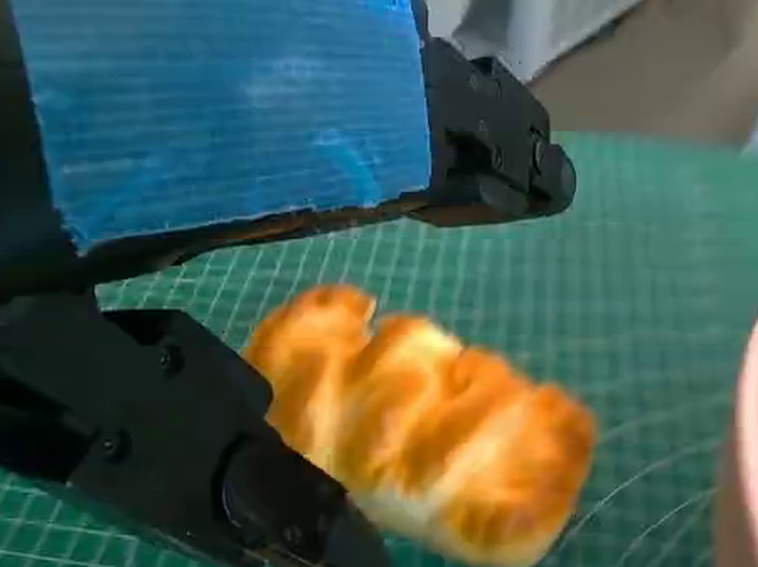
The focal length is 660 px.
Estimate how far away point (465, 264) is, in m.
0.29
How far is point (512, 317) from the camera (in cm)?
26.9
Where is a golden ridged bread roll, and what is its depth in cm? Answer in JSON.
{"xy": [430, 428], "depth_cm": 18.8}
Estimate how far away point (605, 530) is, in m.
0.21
